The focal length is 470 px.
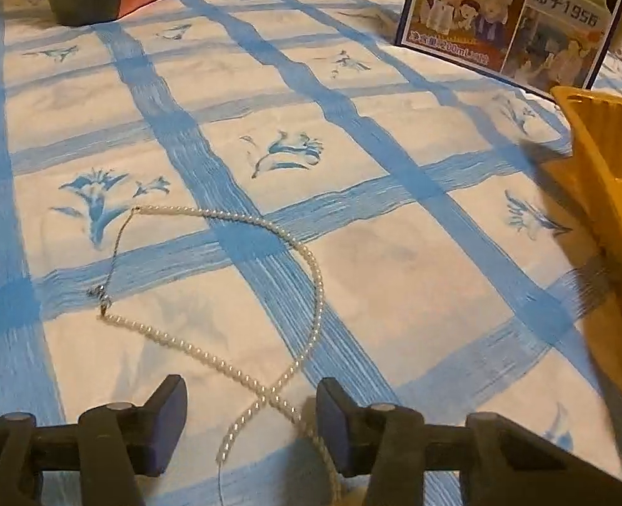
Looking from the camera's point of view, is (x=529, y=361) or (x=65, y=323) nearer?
(x=65, y=323)

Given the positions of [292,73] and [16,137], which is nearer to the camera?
[16,137]

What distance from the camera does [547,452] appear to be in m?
0.076

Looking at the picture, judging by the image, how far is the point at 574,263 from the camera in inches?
10.09

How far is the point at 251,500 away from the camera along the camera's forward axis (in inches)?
5.47

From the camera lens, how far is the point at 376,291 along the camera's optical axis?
0.213m

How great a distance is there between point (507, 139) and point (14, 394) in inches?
14.55

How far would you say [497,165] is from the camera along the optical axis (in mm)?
314

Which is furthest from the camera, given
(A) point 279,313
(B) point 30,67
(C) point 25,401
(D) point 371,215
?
(B) point 30,67

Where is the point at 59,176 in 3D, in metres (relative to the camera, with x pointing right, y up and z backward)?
(-0.139, 0.045, -0.231)

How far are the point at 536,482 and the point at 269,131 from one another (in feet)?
0.858

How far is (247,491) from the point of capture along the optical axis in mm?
141

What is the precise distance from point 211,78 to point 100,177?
139mm

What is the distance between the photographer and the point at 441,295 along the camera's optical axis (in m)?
0.219

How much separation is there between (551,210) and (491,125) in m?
0.102

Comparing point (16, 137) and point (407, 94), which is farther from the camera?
point (407, 94)

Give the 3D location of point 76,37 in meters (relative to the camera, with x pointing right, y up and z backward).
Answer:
(-0.214, 0.208, -0.365)

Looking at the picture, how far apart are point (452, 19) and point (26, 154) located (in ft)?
1.347

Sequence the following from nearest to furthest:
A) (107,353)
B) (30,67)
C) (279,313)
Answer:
(107,353)
(279,313)
(30,67)

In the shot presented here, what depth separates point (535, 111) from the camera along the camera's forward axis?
16.09 inches

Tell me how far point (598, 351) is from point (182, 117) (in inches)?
11.23

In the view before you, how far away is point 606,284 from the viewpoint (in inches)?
9.79

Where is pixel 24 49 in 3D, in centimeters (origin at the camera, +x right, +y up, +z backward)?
(-25.9, 19.5, -34.4)
